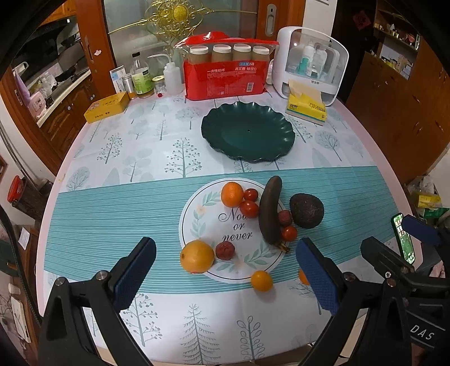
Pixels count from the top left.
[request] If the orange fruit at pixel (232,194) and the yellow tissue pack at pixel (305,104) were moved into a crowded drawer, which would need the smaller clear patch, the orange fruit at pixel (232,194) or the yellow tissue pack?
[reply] The orange fruit.
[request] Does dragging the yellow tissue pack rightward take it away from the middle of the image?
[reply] Yes.
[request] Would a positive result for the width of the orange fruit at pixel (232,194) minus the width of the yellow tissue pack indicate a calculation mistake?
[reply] Yes.
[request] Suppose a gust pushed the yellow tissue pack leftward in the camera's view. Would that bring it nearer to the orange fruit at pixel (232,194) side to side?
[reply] Yes.
